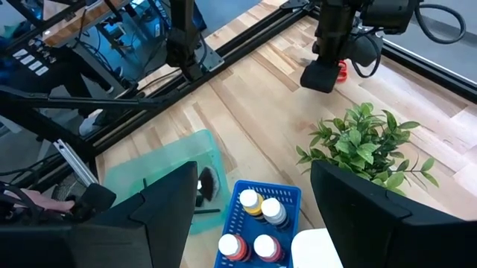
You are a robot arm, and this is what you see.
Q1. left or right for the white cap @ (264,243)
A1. right

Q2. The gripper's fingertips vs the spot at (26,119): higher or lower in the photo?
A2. lower

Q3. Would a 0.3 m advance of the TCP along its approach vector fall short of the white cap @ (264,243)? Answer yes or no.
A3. no

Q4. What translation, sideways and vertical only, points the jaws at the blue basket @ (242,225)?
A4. left by 0.001 m, then down by 0.255 m

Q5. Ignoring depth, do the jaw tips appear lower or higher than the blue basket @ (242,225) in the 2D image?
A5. higher

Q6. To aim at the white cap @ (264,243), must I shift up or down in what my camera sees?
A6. down

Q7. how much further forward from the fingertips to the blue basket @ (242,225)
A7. around 0.253 m

